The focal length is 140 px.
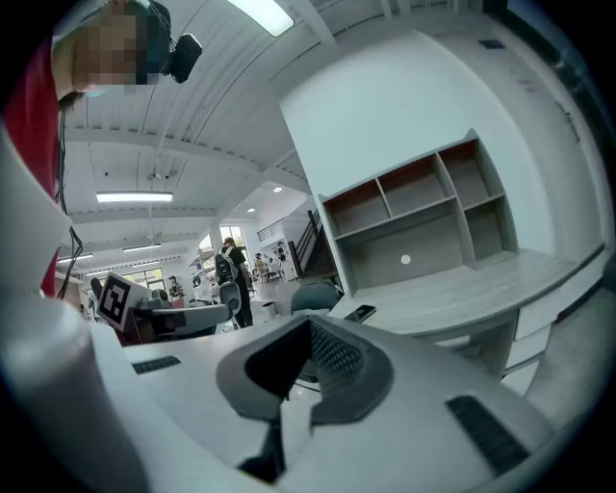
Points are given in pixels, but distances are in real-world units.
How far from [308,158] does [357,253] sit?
71.0 centimetres

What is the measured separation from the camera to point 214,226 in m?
3.66

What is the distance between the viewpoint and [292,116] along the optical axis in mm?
935

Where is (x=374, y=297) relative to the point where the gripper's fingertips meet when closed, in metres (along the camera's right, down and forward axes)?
(0.330, 0.206, 0.537)

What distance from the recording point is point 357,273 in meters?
0.83

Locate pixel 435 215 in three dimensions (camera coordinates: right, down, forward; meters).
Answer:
(0.627, -0.141, 0.571)

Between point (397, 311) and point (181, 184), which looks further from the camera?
point (181, 184)

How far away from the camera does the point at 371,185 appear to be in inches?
26.50

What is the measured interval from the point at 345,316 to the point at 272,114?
2303 mm

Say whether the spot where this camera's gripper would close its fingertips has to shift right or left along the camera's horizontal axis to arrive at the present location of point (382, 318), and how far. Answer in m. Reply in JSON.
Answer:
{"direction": "right", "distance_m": 0.270}

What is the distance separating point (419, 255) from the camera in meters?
0.64

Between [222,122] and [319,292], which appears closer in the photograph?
[319,292]

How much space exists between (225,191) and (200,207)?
891 millimetres

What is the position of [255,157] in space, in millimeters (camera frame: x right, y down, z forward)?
(-917, -1504, 2220)

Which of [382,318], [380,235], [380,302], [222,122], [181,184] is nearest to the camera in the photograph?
[382,318]

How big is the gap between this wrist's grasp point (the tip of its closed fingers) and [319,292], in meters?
0.93

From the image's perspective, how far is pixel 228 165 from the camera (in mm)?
1939

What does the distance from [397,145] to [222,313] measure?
38.07 inches

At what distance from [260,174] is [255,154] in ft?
1.25

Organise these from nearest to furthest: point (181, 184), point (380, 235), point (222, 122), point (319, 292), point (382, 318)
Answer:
1. point (382, 318)
2. point (380, 235)
3. point (319, 292)
4. point (222, 122)
5. point (181, 184)

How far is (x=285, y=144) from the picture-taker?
2.16 metres

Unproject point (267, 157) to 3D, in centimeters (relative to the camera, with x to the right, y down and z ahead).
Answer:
(-74.2, -155.8, 233.3)

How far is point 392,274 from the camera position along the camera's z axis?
0.72 m

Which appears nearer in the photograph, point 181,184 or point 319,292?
point 319,292

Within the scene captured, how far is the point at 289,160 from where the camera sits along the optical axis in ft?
8.57

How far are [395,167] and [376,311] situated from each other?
62.8 centimetres

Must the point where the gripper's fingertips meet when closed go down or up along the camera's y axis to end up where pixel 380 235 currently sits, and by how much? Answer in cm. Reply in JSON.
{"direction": "up", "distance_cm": 9.8}
